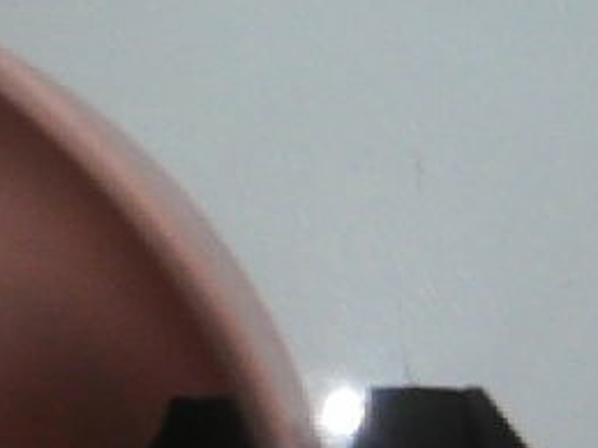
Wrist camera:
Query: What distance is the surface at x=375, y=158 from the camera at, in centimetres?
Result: 45.8 centimetres
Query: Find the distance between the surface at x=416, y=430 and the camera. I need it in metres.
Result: 0.104 metres
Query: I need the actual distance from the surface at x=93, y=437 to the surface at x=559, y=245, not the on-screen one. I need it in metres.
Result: 0.316 metres
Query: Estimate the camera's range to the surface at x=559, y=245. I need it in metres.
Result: 0.432 metres
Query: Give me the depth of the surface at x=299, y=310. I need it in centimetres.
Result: 41.0 centimetres
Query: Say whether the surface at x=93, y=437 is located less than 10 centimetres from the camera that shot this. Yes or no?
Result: No
